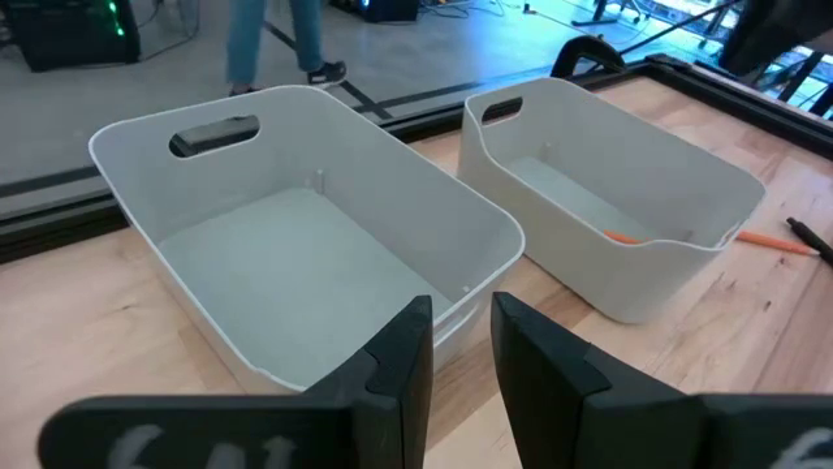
The forward offset of the white bin at pixel x=586, y=171 from the gripper's fingertips along the gripper's pointing direction is 28.4 cm.
The forward offset of the black frame rail from the gripper's fingertips along the gripper's pointing direction is 13.3 cm.
With respect to the gripper tips, the lateral displacement of the black frame rail is 23.1 cm left.
The left/right gap between the gripper fingers and the white bin at pixel x=586, y=171 measures 13.9 cm right.
